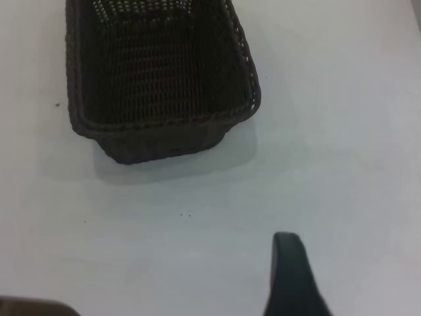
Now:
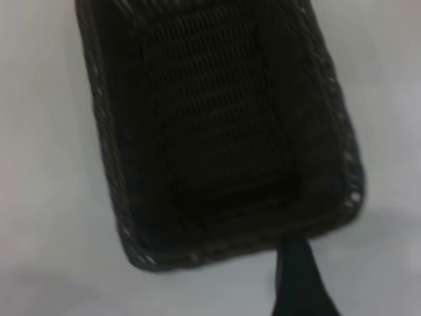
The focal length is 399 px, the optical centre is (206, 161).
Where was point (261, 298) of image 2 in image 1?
[180, 216]
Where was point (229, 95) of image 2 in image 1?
[169, 74]
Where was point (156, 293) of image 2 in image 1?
[86, 211]
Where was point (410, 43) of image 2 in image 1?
[300, 59]
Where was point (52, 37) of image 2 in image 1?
[31, 25]
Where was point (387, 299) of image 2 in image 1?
[281, 218]
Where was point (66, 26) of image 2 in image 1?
[44, 20]
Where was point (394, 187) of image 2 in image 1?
[287, 143]
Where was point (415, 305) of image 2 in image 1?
[303, 222]
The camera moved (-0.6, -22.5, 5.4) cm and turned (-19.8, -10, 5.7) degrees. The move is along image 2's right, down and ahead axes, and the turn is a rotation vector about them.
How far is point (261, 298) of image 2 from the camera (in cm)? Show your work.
Same point in image 1: (180, 216)
Lens distortion: small
Without the rotation = (180, 216) rotated by (19.8, 10, -5.7) degrees = (249, 75)
Disparity in y = 75 - 298 = -223 px
Pixels from centre = 75 - 161 = -86 px
Depth = (focal length × move down - pixels from centre × move ahead) / disparity = (399 × (-22.5) - (-86) × 5.4) / (-223) = (-8977.5 - (-464.4)) / (-223) = -8513.1 / (-223) = 38.2 cm
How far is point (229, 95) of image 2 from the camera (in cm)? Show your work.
Same point in image 1: (169, 74)
Lens distortion: small
Without the rotation = (169, 74) rotated by (19.8, 10, -5.7) degrees = (222, -87)
Disparity in y = -87 - 95 = -182 px
Pixels from centre = -87 - 161 = -248 px
Depth = (focal length × move down - pixels from centre × move ahead) / disparity = (399 × (-22.5) - (-248) × 5.4) / (-182) = (-8977.5 - (-1339.2)) / (-182) = -7638.3 / (-182) = 42.0 cm
